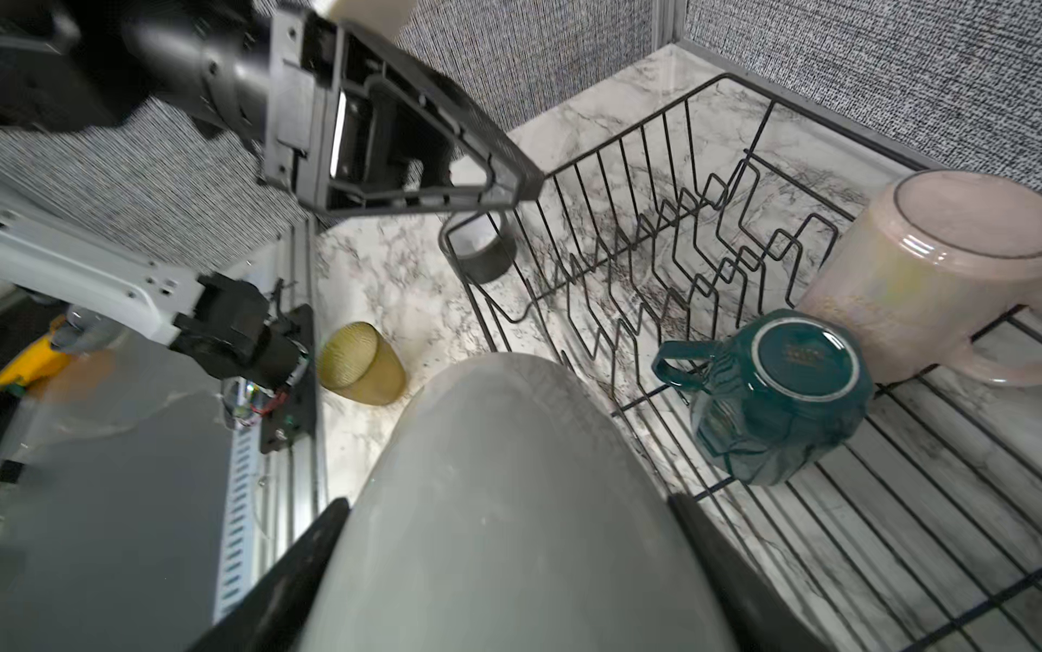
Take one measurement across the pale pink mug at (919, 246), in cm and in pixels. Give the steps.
True size ~ 12.5 cm
Opposite edges: (919, 173), (919, 372)
Size in the image = 372 - 173 = 199 px
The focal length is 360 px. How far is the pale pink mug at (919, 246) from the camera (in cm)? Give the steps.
Depth = focal length * true size / size in the image = 360 * 12.5 / 199 = 22.6 cm
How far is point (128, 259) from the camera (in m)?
0.344
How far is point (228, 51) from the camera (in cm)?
16.5
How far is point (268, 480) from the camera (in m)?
0.426
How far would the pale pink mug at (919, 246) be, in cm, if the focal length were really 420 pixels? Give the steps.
Depth = focal length * true size / size in the image = 420 * 12.5 / 199 = 26.4 cm
